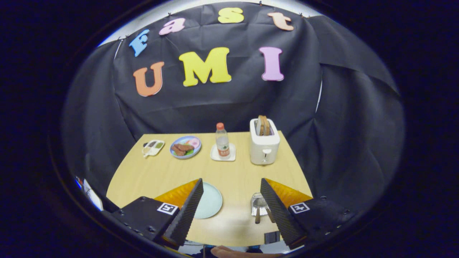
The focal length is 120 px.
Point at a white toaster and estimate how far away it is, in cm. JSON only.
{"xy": [264, 145], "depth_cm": 44.6}
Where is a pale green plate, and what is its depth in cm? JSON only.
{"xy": [211, 201], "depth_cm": 37.6}
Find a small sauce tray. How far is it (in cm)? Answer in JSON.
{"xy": [153, 147], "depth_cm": 65.0}
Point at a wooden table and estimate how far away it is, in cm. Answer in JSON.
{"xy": [236, 172], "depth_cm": 51.7}
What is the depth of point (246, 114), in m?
0.840
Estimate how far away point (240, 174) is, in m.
0.503
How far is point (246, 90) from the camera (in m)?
0.742
